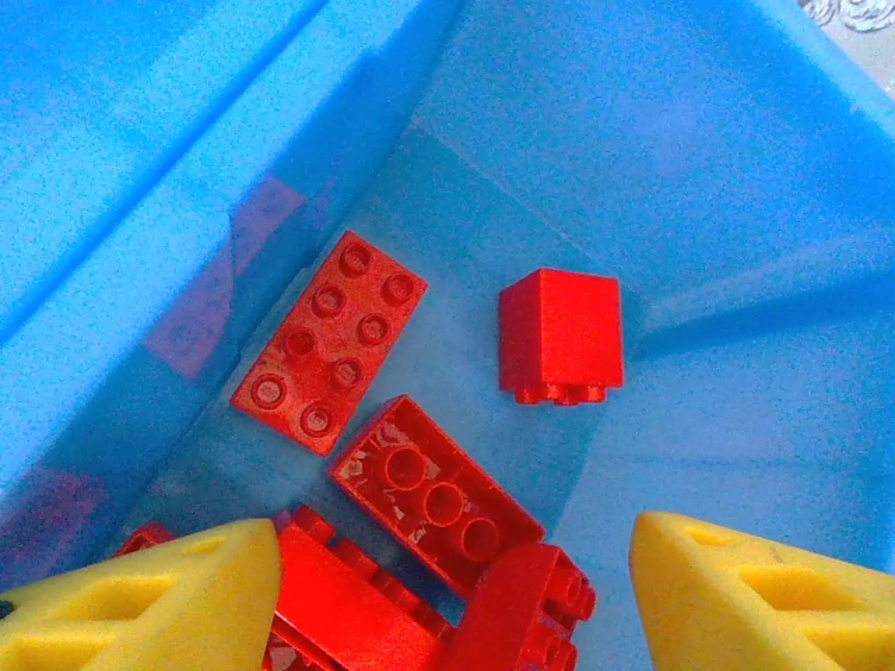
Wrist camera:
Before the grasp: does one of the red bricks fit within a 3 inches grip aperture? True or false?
true

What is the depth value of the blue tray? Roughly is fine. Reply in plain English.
The z-distance from the camera to the blue tray is 6 inches.

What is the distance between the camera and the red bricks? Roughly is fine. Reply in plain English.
Relative to the camera, the red bricks sit at a depth of 7 inches.

